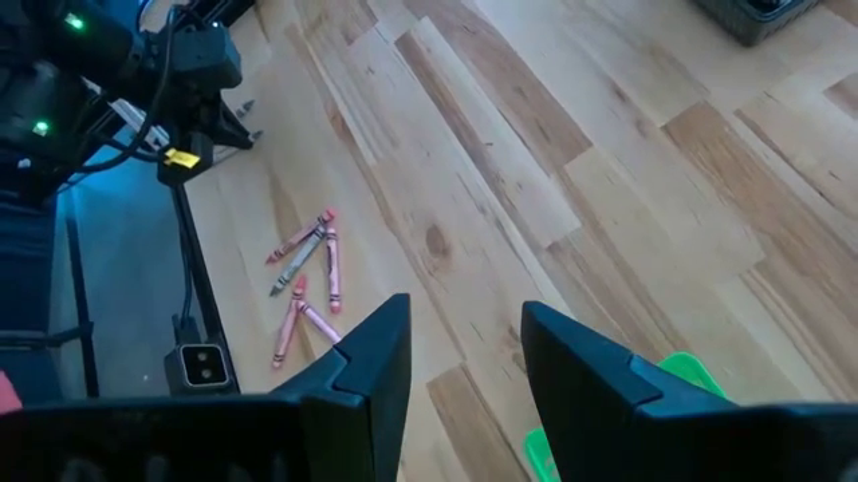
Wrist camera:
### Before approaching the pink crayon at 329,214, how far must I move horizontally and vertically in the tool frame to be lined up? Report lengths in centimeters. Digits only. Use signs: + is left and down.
[12.0, 7.2]

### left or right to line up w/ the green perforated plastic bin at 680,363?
right

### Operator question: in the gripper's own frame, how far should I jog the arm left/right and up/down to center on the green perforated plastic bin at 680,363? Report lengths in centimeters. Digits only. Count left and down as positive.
[-12.6, 9.4]

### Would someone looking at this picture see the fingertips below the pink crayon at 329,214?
yes

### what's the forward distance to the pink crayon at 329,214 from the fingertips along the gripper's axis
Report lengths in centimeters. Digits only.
32.1

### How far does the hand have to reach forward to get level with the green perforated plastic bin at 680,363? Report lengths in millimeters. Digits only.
109

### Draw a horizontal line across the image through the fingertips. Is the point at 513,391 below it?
yes

